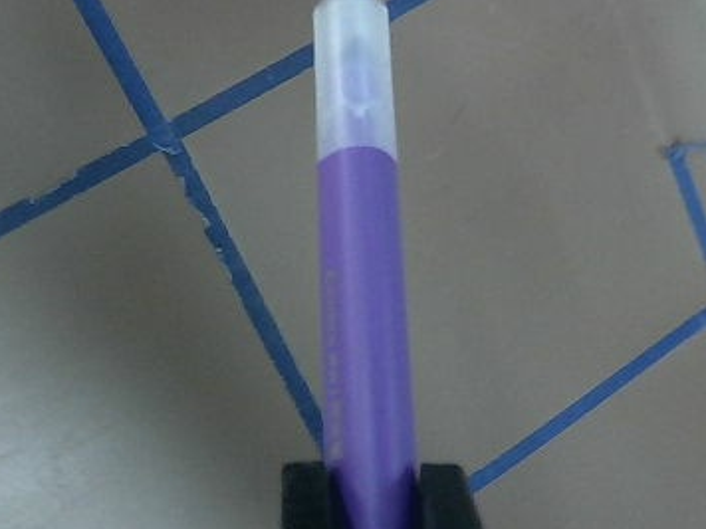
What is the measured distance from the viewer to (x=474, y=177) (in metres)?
0.464

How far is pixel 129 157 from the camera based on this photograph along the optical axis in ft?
1.304

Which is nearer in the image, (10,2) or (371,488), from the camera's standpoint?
(371,488)

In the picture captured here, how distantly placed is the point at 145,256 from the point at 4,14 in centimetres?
12.0

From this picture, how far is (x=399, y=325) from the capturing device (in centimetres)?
16.1

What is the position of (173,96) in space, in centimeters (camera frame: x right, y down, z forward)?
(-7.8, -7.3, 39.6)

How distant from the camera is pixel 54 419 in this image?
0.420m

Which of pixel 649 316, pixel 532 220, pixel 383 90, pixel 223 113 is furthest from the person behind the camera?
pixel 649 316

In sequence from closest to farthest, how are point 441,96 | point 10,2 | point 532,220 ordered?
point 10,2
point 441,96
point 532,220

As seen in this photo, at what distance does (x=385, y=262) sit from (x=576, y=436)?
15.98 inches

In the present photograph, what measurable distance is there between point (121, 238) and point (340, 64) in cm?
25.4

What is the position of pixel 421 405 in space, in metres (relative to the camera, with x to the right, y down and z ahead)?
(0.035, 0.073, 0.494)

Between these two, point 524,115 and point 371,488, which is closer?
point 371,488

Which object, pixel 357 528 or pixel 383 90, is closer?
pixel 357 528

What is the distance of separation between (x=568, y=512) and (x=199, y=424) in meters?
0.232

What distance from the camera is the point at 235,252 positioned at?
429mm

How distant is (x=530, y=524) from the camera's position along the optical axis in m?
0.546

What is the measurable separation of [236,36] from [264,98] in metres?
0.031

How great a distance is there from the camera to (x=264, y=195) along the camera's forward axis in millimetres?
428

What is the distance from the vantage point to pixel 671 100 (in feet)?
1.614

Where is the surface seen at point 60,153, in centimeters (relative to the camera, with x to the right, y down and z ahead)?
(-12.4, -4.7, 38.6)

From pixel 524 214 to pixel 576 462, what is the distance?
157mm

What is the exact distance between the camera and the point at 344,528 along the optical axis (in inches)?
5.83
